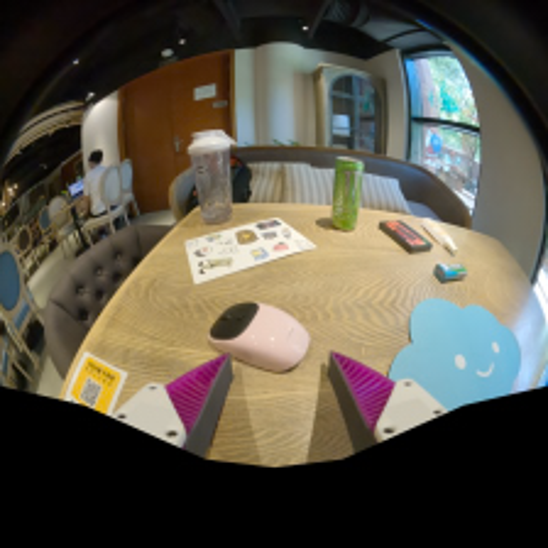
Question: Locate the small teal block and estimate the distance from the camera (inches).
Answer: (451,272), 10.9 inches

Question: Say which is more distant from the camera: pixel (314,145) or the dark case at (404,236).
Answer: pixel (314,145)

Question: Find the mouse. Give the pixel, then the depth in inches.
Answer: (260,333), 7.7 inches

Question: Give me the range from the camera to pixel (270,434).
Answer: about 5.6 inches

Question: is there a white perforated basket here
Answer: nope

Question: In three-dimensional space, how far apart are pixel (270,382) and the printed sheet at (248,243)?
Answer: about 10.6 inches

